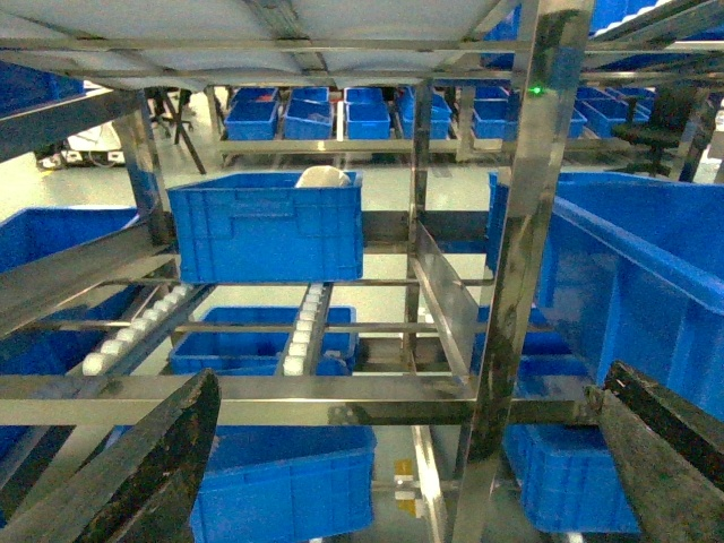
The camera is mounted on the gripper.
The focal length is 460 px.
Determine whether the large blue bin near (631, 282) is positioned to the right of the gripper in the frame.
yes
Suppose you drive the end effector forward by 0.2m. Would you still come up short of the large blue bin near (631, 282)?
yes
